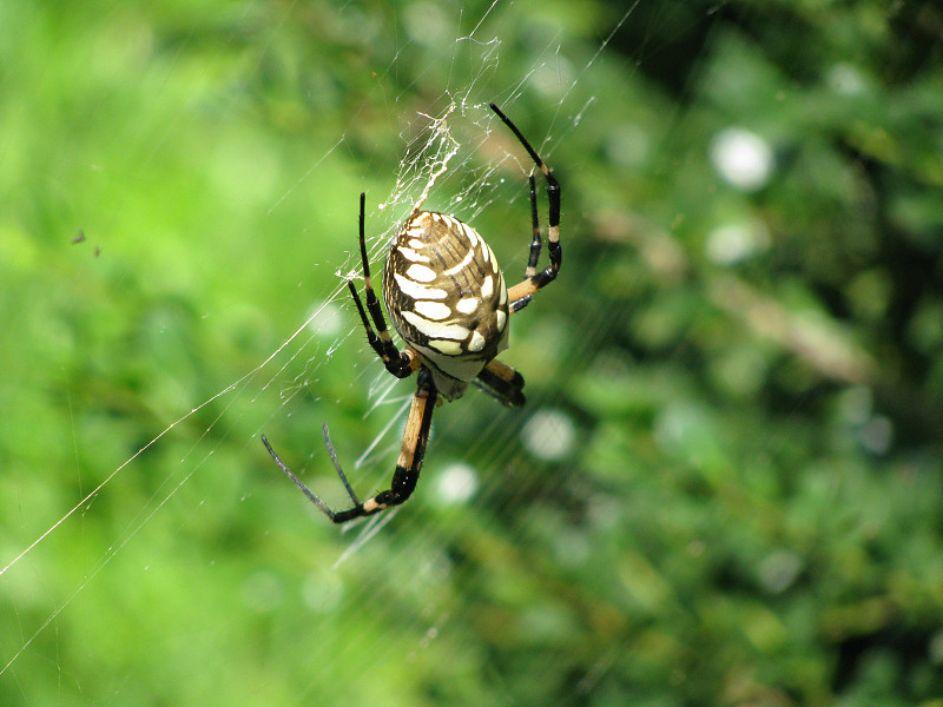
The spot at (679, 560) has a depth from the camera of 15.4 centimeters.
The distance between the lens and the spider seen at (442, 323) is 13.2 centimeters.
The spot at (277, 418) and the spider seen at (442, 323) sit about 2.3 centimeters from each other.
The distance from the camera to the spot at (571, 339) is 16.6 centimeters.
